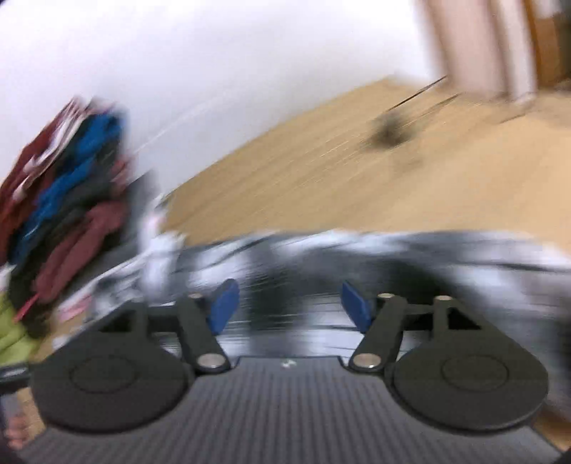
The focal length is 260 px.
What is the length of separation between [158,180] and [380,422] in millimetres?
706

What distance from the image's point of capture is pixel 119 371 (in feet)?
0.155

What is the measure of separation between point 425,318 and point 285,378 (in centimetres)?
5.5

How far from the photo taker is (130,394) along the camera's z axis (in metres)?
0.042

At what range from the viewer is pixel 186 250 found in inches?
14.65

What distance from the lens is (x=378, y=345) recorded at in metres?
0.064

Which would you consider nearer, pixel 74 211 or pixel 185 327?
pixel 185 327

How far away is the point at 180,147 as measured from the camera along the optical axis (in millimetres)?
608

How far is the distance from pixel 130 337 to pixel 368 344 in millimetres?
65

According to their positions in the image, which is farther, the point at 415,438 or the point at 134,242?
the point at 134,242

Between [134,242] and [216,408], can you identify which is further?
[134,242]

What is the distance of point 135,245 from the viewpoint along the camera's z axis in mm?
405

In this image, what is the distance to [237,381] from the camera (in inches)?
2.03

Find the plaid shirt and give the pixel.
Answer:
(392, 257)

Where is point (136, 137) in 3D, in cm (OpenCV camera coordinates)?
(-36.6, -23.3, 54.7)

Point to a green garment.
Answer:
(11,338)

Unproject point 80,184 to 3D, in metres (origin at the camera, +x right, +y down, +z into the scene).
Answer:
(-0.341, -0.080, 0.339)

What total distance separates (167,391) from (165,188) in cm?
68.6

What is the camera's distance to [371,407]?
0.043 meters
